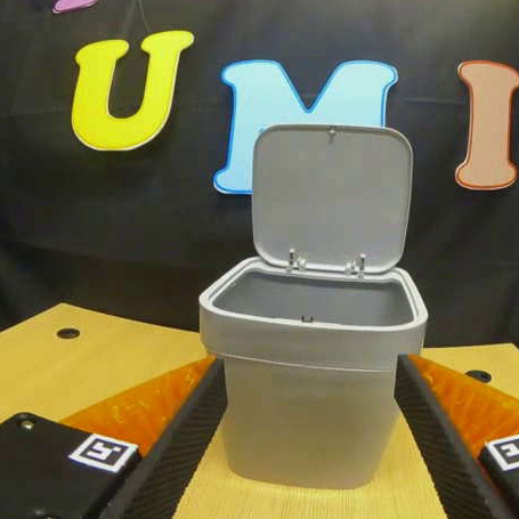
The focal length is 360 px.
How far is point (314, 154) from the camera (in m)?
0.425
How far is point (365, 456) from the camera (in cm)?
28.3
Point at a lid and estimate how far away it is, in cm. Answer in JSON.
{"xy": [331, 169], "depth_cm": 42.8}
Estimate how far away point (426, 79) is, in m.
0.655
